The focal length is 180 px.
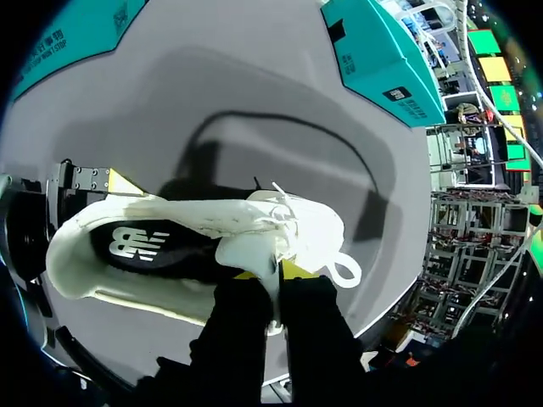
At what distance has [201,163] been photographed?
0.602 ft

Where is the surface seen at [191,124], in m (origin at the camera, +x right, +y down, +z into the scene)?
(-0.094, -0.080, 0.175)

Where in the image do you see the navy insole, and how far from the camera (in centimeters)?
[149, 249], 12.4 centimeters

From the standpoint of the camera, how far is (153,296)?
0.10 meters

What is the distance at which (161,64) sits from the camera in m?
0.15

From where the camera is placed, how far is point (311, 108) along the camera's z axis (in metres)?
0.25

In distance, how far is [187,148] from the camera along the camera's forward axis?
6.91 inches

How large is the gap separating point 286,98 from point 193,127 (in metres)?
0.13

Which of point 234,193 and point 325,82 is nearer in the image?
point 234,193

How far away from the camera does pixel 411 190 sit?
433 millimetres

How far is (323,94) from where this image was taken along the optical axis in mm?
261

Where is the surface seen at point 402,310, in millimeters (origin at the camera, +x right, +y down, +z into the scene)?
(1892, 1720, 1748)

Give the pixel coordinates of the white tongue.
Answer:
(254, 252)

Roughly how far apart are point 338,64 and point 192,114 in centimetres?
30.7

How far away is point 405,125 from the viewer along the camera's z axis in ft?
1.39

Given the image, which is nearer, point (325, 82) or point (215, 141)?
point (215, 141)

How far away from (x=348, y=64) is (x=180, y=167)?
341 mm

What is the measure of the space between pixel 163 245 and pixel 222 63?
8.97 inches
